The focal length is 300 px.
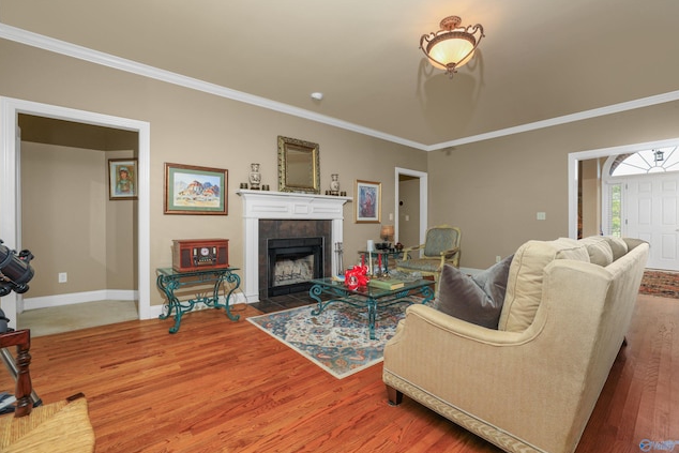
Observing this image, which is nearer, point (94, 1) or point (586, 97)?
point (94, 1)

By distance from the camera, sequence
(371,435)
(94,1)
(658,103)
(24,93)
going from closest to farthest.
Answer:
1. (371,435)
2. (94,1)
3. (24,93)
4. (658,103)

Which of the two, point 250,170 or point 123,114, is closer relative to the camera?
point 123,114

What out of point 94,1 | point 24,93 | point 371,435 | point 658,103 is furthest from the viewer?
point 658,103

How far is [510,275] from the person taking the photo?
134 centimetres

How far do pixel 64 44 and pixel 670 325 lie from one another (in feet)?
21.1

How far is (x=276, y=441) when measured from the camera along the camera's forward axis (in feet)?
4.76

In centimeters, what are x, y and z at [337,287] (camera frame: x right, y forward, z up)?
(-2, 301, -61)

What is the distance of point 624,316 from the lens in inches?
73.3

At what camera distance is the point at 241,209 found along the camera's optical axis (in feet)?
12.6

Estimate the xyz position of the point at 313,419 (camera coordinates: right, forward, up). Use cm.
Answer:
(-14, 161, -103)

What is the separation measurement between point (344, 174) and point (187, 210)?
243cm

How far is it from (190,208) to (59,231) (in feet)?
6.23

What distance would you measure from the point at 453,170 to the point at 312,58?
3962 millimetres

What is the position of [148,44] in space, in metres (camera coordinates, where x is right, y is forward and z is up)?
(-1.76, 2.77, 1.68)

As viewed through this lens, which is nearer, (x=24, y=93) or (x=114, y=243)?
(x=24, y=93)

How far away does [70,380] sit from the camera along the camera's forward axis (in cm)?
199

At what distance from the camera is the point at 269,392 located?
73.2 inches

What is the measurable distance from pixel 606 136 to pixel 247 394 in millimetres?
5467

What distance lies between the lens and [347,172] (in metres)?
4.96

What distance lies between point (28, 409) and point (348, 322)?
2.35 m

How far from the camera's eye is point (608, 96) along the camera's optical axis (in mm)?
3829

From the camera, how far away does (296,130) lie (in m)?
4.34
